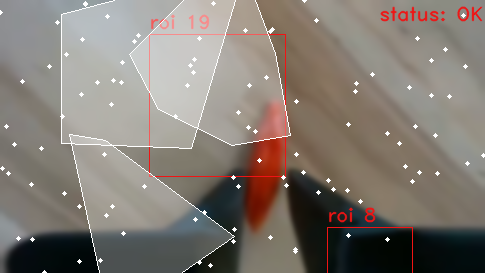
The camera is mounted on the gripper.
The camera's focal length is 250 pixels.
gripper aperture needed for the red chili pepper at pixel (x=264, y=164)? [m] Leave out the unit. 0.014
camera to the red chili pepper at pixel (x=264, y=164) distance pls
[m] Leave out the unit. 0.102
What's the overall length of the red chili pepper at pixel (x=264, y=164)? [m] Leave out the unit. 0.056
